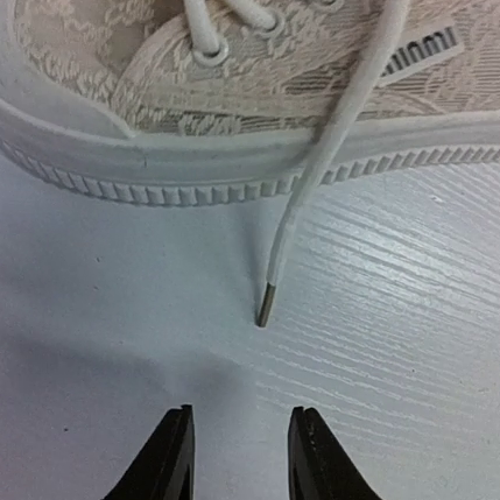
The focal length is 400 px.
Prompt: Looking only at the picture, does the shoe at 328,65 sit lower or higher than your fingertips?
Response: Higher

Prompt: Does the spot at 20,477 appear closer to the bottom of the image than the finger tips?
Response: Yes

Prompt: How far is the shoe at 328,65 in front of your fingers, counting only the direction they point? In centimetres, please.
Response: ~3.1 cm

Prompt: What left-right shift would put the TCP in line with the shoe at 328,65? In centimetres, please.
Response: Right 1.8 cm

